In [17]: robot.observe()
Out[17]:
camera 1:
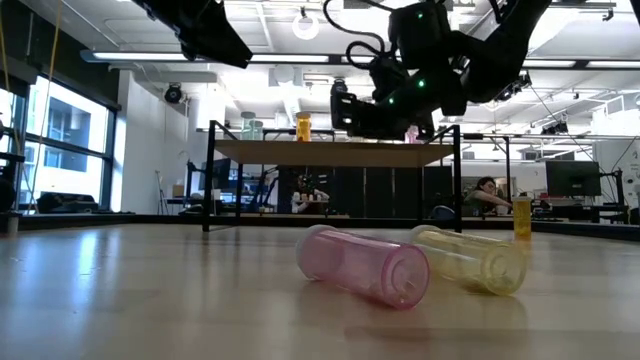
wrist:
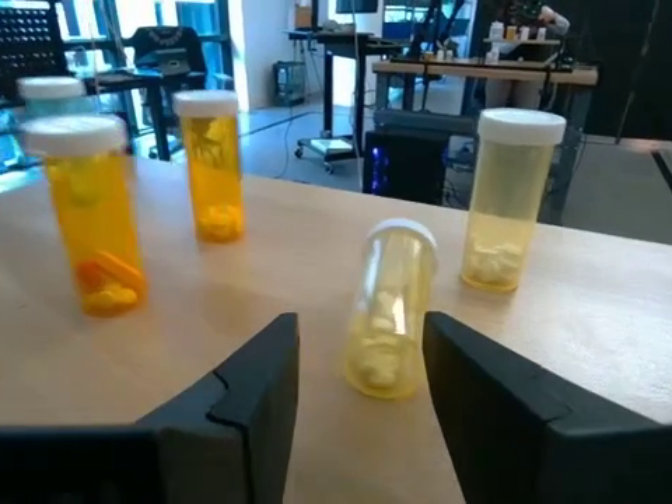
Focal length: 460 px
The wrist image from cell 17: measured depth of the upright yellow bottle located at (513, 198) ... 6.1 in.
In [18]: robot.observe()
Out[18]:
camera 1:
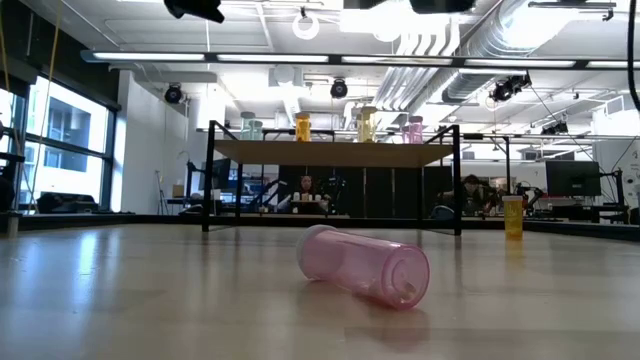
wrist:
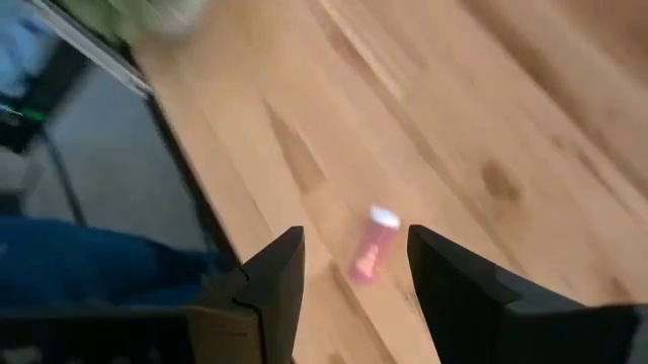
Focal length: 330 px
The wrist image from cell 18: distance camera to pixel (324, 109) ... 12.6 in.
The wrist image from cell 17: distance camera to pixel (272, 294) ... 6.6 in.
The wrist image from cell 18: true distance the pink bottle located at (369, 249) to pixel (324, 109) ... 5.5 in.
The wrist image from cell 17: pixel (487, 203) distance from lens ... 6.4 in.
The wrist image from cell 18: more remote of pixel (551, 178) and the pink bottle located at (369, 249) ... The pink bottle located at (369, 249).
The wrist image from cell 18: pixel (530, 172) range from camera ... 9.7 in.
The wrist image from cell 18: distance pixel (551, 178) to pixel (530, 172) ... 0.6 in.
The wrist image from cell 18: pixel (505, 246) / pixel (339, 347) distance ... 6.8 in.
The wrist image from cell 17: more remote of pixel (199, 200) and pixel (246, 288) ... Pixel (199, 200).
